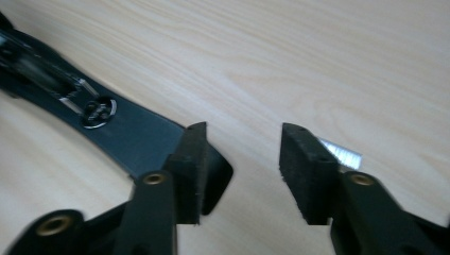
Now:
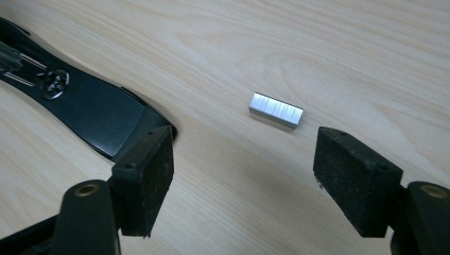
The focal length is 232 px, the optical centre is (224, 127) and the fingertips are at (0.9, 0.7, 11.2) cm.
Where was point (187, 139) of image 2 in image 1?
[243, 179]
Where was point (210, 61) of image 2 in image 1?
[262, 102]
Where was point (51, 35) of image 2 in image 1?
[87, 61]
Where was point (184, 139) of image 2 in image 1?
[239, 179]
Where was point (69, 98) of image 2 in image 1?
[114, 128]
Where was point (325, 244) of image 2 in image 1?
out of view
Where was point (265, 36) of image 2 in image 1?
[313, 84]
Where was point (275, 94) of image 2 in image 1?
[328, 139]
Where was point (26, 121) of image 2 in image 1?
[49, 150]
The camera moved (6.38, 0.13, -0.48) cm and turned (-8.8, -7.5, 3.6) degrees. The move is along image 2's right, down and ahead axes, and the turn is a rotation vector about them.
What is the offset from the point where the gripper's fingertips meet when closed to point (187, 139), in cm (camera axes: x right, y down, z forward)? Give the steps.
In image 1: (243, 179)
Lens distortion: small
Corrected for the turn = (243, 179) rotated by (8.8, 7.5, -3.6) degrees = (275, 141)
Shift in x = 275 − 187 = 88 px
Pixels from centre = 275 − 224 = 51 px
Depth = (focal length × move right − pixels from centre × move ahead) ÷ shift = (232 × 6.38 − 51 × (-0.48)) ÷ 88 = (1480.16 − (-24.48)) ÷ 88 = 1504.64 ÷ 88 = 17.1 cm
Right of the camera = (x − centre x) × depth ÷ focal length = (187 − 224) × 17.1 ÷ 232 = -2.7 cm
Down from the camera = (y − centre y) × depth ÷ focal length = (139 − 127) × 17.1 ÷ 232 = 0.9 cm
Offset = (right, down, depth) − fingertips = (-2.7, 0.9, 17.1) − (0.9, 0.7, 11.2) = (-3.6, 0.2, 5.9) cm
If I closed now, would that point be between the fingertips? no
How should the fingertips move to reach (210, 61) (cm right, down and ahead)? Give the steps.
In image 1: (262, 102)
Lens distortion: small
Corrected for the turn = (262, 102) rotated by (8.8, 7.5, -3.6) degrees = (293, 60)
Shift in x = 293 − 210 = 83 px
Pixels from centre = 293 − 224 = 69 px
Depth = (focal length × move right − pixels from centre × move ahead) ÷ shift = (232 × 6.38 − 69 × (-0.48)) ÷ 83 = (1480.16 − (-33.12)) ÷ 83 = 1513.28 ÷ 83 = 18.2 cm
Right of the camera = (x − centre x) × depth ÷ focal length = (210 − 224) × 18.2 ÷ 232 = -1.1 cm
Down from the camera = (y − centre y) × depth ÷ focal length = (61 − 127) × 18.2 ÷ 232 = -5.2 cm
Offset = (right, down, depth) − fingertips = (-1.1, -5.2, 18.2) − (0.9, 0.7, 11.2) = (-2.0, -5.9, 7.0) cm
If I closed now, would that point be between the fingertips? no
